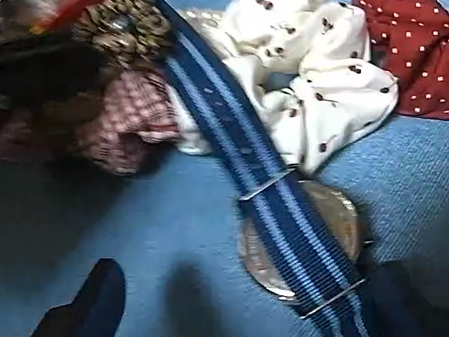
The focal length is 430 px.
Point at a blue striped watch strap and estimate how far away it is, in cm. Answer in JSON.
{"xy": [307, 254], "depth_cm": 12.6}
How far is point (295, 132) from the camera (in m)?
0.14
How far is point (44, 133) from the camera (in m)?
0.15
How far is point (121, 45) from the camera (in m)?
0.14
